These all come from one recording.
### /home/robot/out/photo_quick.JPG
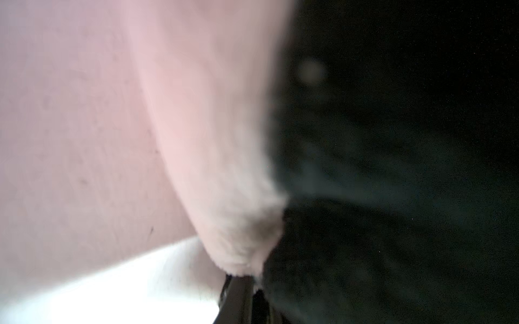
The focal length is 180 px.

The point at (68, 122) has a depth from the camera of 5 centimeters.
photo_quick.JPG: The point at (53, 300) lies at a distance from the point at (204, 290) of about 7 centimeters.
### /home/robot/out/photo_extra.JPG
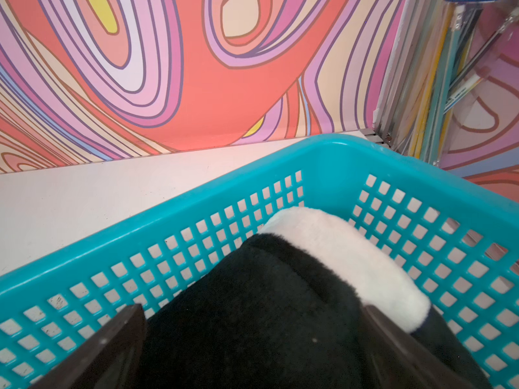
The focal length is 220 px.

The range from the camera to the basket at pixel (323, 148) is 18 centimeters.
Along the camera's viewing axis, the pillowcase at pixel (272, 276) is 10 centimeters out.
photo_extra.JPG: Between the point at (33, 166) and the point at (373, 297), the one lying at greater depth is the point at (33, 166).
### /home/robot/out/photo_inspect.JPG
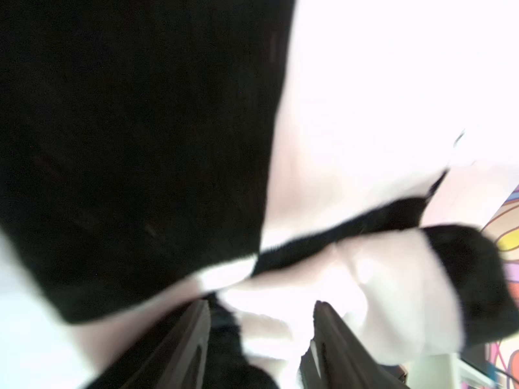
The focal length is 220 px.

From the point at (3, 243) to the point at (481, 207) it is 51 centimeters.
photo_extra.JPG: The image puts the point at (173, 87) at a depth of 37 centimeters.
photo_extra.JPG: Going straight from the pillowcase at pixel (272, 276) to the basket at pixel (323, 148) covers 12 centimeters.
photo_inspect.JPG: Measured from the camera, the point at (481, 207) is 35 centimeters away.
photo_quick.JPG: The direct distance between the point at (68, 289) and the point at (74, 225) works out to 3 centimeters.
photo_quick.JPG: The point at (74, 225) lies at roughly 6 centimeters from the camera.
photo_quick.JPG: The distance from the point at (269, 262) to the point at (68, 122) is 7 centimeters.
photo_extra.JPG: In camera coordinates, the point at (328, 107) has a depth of 41 centimeters.
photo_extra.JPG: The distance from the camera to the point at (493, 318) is 12 centimeters.
